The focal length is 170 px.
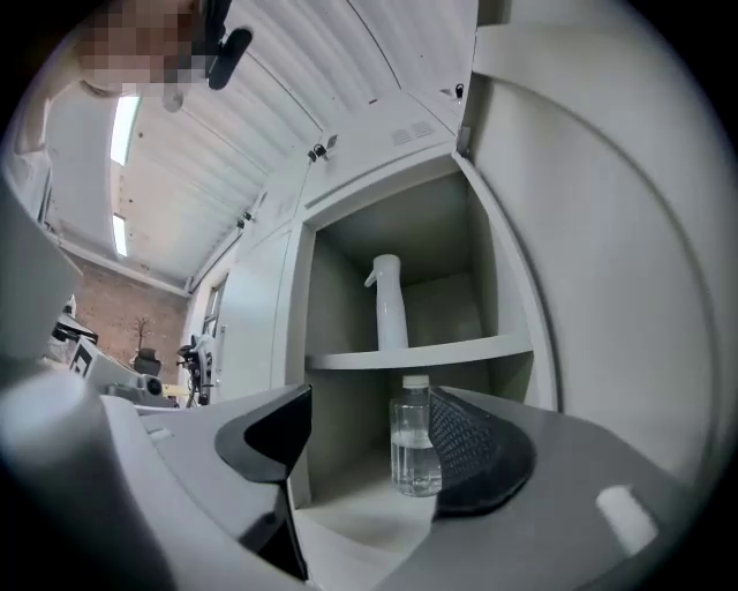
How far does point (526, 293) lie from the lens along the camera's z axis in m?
0.10

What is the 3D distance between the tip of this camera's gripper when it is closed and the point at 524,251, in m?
0.15

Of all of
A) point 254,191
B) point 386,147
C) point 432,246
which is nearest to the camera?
point 386,147

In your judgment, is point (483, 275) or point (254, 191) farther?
point (254, 191)

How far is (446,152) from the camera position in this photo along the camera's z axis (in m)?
0.17

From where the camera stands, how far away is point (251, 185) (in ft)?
5.01

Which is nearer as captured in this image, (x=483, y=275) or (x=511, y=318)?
(x=511, y=318)

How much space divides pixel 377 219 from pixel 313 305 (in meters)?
0.18

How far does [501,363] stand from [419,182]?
1.068 ft

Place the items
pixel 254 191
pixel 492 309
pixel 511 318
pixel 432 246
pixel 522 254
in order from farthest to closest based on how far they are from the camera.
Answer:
pixel 254 191, pixel 432 246, pixel 492 309, pixel 511 318, pixel 522 254

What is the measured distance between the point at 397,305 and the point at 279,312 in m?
0.19

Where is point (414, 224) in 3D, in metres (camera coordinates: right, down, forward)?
(0.083, -0.134, 0.301)

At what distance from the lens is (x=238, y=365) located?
0.25 metres

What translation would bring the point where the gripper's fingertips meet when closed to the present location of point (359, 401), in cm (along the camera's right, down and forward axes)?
(-1.4, 16.4, 22.6)

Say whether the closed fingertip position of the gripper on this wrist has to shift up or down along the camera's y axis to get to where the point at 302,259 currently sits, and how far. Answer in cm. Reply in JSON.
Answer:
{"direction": "up", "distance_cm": 11.1}

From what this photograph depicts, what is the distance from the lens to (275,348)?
0.675 feet

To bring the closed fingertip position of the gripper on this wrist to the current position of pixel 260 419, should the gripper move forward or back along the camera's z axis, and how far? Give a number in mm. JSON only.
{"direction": "back", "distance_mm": 59}

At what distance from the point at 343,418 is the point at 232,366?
225mm

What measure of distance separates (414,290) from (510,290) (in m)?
0.38

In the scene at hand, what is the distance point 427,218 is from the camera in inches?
11.30

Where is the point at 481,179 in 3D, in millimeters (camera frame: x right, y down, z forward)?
(108, -114, 132)

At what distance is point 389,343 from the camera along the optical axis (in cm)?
28.2

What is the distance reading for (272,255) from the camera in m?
0.28

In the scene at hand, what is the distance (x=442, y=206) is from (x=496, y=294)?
0.561 ft

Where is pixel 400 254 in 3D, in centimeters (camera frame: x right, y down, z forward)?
(7.3, -10.0, 39.2)

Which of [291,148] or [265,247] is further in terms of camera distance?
[291,148]

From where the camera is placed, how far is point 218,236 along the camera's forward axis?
2.09 m
